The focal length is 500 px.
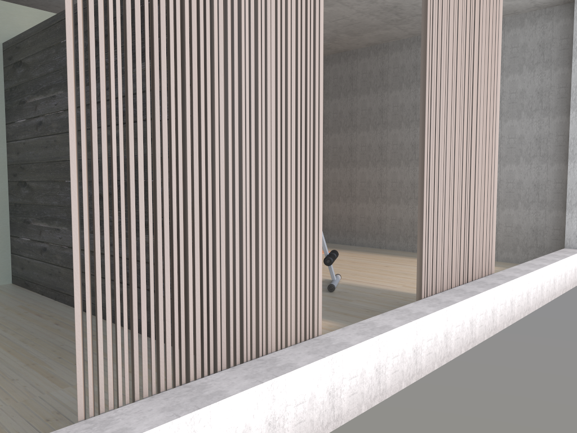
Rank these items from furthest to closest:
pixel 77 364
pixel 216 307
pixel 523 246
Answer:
pixel 523 246 → pixel 216 307 → pixel 77 364

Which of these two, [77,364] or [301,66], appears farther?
[301,66]

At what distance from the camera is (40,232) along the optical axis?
159 inches

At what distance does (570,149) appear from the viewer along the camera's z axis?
4944mm

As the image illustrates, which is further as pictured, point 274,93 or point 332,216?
point 332,216

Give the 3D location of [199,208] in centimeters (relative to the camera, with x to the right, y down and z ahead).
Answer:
(-31, -3, 176)

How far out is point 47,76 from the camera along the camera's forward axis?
380cm

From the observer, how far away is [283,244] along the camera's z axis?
2.02 m

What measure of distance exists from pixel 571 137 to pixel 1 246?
5491 millimetres

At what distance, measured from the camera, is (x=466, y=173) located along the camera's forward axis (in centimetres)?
328

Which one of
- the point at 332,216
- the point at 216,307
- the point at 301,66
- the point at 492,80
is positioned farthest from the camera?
the point at 332,216

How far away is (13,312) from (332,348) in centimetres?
265

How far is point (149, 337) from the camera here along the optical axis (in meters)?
3.00

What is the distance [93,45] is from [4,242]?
12.3 ft

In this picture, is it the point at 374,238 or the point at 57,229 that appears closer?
the point at 57,229

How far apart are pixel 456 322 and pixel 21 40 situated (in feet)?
13.0

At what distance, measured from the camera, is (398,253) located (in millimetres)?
6403

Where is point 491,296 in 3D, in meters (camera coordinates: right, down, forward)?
(1.28, 0.50, 3.15)

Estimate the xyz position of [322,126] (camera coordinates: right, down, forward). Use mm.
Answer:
(145, -389, 2163)

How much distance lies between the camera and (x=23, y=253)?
4.33 meters

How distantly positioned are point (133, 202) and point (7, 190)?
363 cm

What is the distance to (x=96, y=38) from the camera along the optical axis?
3246 mm

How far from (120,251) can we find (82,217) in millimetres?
558
